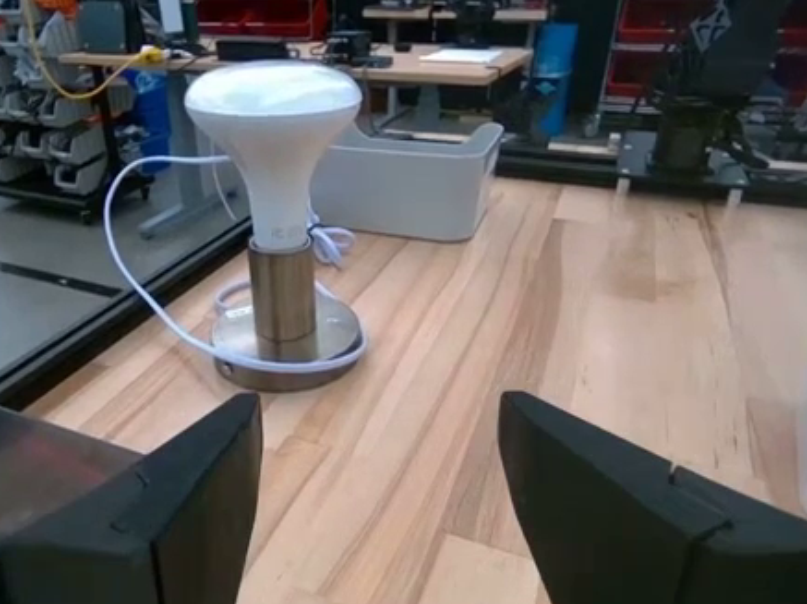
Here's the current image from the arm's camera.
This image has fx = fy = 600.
how far is the lamp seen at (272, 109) off the gripper centerline, left or right? Reply in plain English.

Looks like 4.0 cm to the left.

Given the gripper's current pointing direction, how far ahead of the fingertips is the lamp? Reply in plain English.

21.3 cm forward.

